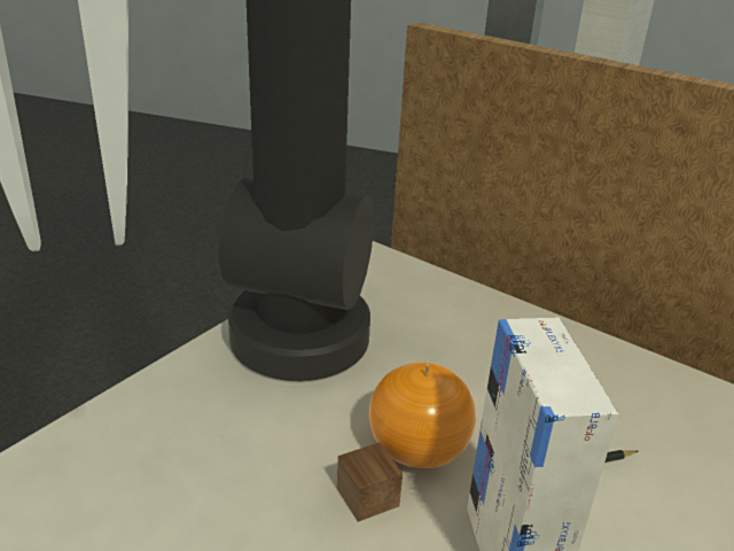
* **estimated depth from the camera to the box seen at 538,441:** 399 millimeters
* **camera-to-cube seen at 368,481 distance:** 522 millimeters
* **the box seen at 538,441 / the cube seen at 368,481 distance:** 162 millimeters
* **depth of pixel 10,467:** 559 millimeters
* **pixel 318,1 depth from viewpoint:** 522 millimeters
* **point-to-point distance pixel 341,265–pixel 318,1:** 203 millimeters
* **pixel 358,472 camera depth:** 529 millimeters
